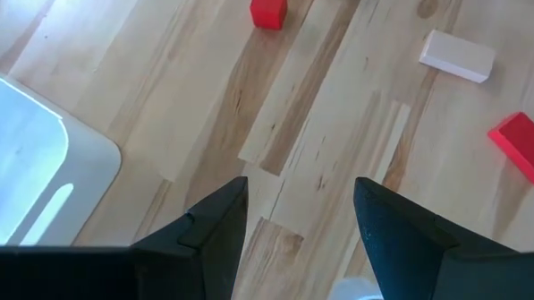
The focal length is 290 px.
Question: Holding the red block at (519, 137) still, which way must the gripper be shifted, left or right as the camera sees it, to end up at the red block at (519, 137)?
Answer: right

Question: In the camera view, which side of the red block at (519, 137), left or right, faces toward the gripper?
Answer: left

